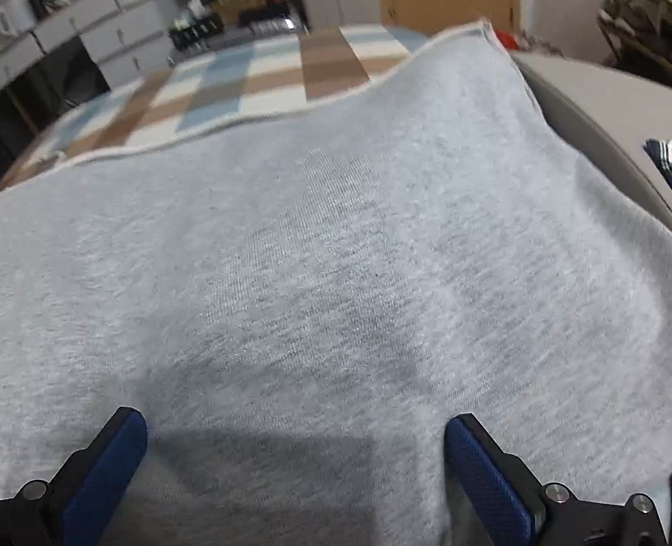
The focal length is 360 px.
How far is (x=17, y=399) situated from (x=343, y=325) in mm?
141

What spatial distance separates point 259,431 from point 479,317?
3.32 inches

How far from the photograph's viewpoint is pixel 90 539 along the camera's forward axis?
0.168ft

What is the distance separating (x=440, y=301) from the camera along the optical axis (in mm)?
122

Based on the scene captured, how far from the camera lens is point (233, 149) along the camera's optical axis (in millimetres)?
190

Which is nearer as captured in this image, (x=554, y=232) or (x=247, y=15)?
(x=554, y=232)

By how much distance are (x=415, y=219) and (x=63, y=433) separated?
16.3 centimetres

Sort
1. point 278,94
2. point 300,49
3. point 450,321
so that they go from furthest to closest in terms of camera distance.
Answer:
point 300,49 → point 278,94 → point 450,321

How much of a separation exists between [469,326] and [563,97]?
196 millimetres

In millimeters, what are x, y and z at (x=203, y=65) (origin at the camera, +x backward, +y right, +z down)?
(-406, -170, -292)

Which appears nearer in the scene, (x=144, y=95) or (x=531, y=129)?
(x=531, y=129)

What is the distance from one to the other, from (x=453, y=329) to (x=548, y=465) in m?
0.06

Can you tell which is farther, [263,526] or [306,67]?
[306,67]

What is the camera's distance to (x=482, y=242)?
13.5cm

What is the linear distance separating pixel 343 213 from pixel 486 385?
0.274ft

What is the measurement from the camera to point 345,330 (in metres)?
0.12

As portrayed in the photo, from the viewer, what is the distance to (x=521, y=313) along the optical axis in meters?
0.12

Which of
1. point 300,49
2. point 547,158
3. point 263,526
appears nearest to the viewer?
point 263,526

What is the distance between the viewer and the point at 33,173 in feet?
1.07

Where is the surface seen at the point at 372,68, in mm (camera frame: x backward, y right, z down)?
(-307, 39, -200)

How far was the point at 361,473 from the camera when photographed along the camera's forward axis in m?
0.09

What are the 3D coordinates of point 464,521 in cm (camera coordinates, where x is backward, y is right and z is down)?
(-8.7, 4.3, 7.6)

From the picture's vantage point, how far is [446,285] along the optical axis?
125 mm
